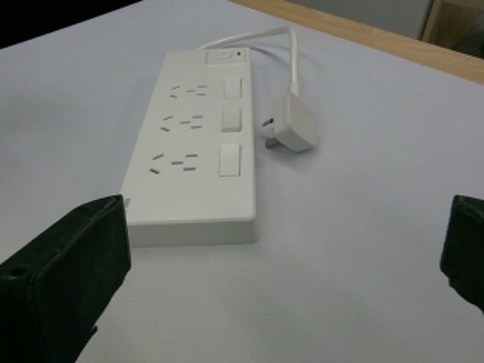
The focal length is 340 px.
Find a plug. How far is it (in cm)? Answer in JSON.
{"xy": [293, 120], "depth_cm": 23.8}
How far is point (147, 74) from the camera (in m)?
0.357
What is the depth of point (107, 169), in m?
0.261
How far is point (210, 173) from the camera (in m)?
0.217
